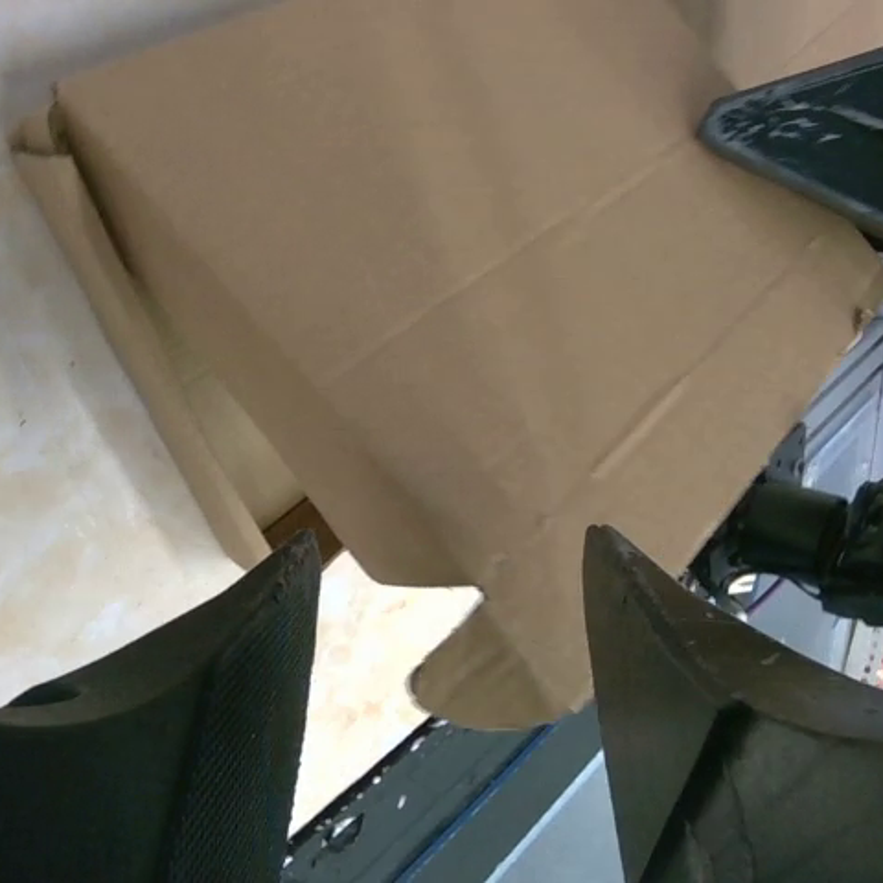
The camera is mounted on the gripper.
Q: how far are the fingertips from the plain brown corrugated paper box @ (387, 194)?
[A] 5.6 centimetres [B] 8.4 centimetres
[B]
